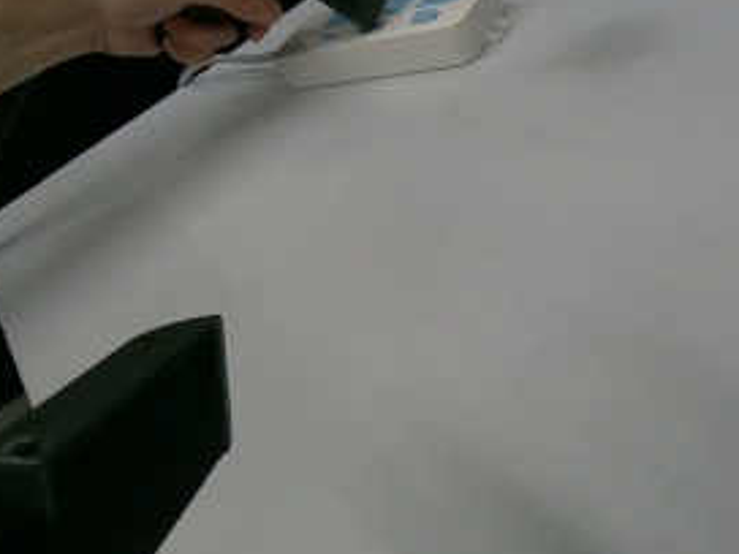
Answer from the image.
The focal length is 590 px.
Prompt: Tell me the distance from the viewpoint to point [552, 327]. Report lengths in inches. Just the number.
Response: 7.9

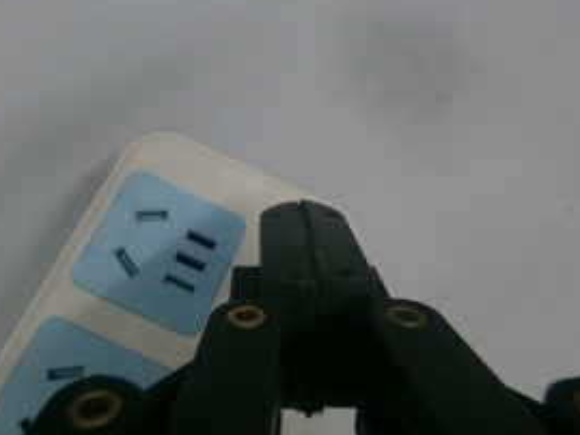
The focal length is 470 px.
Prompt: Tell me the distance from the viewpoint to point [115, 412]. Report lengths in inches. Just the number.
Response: 2.1

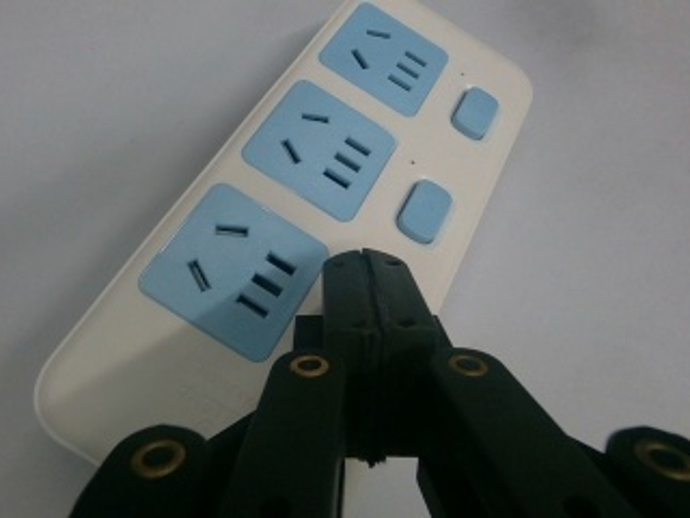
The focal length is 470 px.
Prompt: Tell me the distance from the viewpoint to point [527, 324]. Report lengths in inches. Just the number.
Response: 6.5

